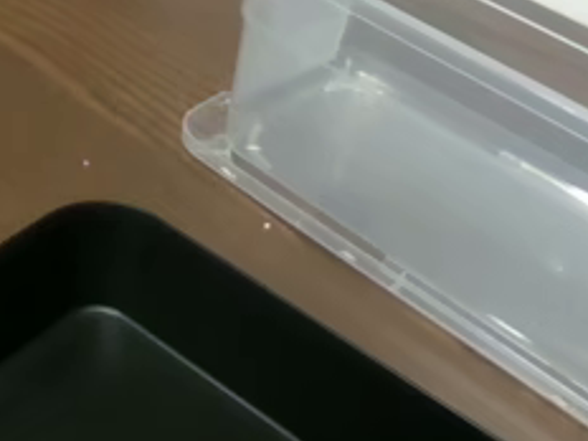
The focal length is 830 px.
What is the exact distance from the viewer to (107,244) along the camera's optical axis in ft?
0.857

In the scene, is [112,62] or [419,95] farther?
[112,62]

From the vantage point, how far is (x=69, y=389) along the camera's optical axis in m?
0.253

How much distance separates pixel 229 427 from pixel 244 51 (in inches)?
5.74

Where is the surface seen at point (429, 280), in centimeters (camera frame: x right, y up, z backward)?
(5.2, -2.3, -32.4)

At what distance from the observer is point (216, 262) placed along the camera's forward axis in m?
0.249

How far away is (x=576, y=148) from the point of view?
0.875 feet

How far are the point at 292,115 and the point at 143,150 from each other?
0.069 m

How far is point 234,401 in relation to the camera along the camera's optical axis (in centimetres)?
26.5

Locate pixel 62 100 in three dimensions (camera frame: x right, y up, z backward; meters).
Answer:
(-0.106, 0.055, -0.367)

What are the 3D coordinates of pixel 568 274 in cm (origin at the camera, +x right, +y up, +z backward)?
(9.5, -1.9, -29.4)

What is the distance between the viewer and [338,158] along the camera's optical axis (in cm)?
32.6

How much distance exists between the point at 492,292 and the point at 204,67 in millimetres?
187

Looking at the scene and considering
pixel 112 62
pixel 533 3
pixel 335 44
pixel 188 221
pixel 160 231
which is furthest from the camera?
pixel 112 62

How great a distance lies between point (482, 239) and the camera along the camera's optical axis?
30.6 centimetres

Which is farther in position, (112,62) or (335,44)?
(112,62)

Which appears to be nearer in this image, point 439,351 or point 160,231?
point 160,231

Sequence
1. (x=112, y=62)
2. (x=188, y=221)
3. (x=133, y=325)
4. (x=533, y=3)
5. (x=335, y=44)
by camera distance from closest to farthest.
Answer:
1. (x=133, y=325)
2. (x=335, y=44)
3. (x=188, y=221)
4. (x=533, y=3)
5. (x=112, y=62)

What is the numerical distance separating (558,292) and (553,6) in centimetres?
13.7

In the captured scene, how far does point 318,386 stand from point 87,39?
0.240 meters

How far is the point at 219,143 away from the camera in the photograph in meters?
0.354

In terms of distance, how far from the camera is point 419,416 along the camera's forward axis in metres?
0.233

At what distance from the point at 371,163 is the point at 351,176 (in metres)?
0.012
